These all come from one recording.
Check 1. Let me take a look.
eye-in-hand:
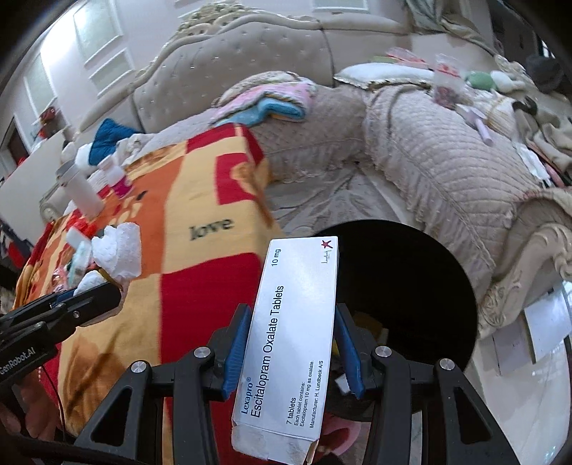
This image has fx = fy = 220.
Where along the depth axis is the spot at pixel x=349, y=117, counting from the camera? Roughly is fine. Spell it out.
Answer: Eighty-seven centimetres.
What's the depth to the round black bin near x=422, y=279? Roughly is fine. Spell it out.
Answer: Twenty-two centimetres.
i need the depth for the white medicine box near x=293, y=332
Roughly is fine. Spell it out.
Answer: Ten centimetres.
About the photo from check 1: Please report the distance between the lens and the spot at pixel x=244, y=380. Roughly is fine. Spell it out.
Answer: Nine centimetres.
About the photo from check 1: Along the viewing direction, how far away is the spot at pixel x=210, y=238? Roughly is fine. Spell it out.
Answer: Twenty-three centimetres.
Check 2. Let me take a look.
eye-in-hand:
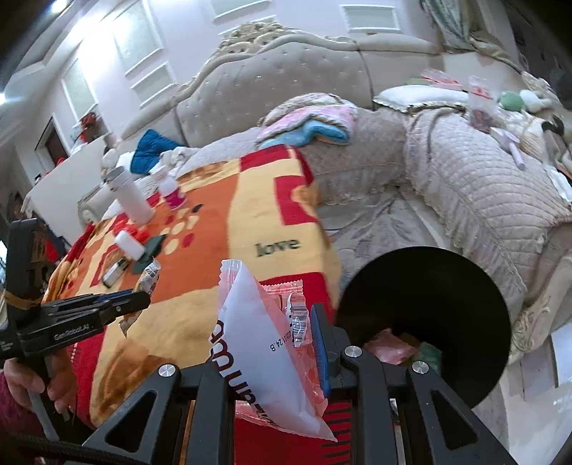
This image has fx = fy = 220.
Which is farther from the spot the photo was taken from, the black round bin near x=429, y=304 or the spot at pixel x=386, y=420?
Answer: The black round bin near x=429, y=304.
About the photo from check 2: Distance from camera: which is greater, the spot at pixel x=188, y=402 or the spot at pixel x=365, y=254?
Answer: The spot at pixel x=365, y=254.
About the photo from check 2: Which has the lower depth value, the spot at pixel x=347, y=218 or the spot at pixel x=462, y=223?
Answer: The spot at pixel x=462, y=223.
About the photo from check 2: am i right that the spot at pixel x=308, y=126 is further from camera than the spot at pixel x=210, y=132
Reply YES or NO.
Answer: NO.
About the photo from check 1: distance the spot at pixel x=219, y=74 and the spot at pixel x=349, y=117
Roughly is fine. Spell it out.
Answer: Ninety-two centimetres.
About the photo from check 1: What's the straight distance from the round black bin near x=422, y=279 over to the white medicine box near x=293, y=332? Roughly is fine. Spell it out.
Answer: Twenty centimetres.
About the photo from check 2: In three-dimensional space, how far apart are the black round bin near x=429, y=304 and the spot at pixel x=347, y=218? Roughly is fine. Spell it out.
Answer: Eighty-one centimetres.
